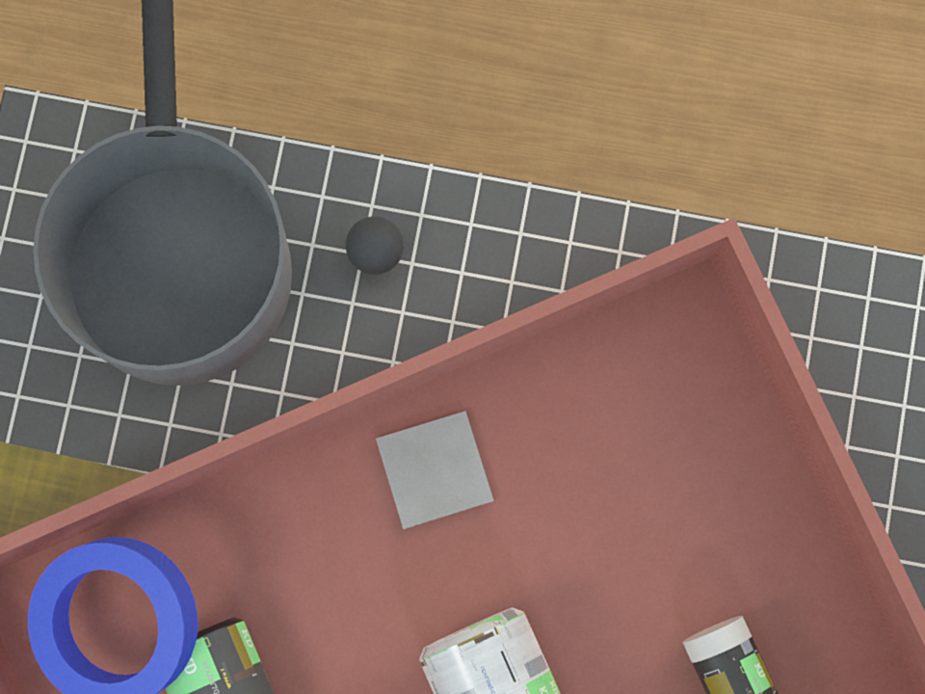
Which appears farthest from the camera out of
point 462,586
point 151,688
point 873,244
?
point 873,244

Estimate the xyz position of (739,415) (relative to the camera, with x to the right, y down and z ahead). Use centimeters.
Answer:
(20.3, 5.0, 116.4)

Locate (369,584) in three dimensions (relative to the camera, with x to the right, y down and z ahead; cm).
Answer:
(-6.7, 17.0, 113.8)

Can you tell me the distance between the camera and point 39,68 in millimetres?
1973

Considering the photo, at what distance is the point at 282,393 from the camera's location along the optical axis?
1162 millimetres

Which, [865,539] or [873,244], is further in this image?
[873,244]

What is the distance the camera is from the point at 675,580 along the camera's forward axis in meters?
1.144

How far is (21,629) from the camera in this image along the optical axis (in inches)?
44.38

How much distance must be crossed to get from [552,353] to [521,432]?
6.3 centimetres

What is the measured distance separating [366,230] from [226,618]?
29.4 cm

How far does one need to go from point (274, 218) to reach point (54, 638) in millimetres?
331

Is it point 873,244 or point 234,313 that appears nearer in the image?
point 234,313

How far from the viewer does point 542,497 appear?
45.31 inches

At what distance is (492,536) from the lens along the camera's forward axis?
1.146 meters

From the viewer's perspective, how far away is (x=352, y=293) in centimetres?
117.5

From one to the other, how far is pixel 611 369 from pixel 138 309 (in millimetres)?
350

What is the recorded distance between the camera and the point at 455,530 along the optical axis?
45.11 inches
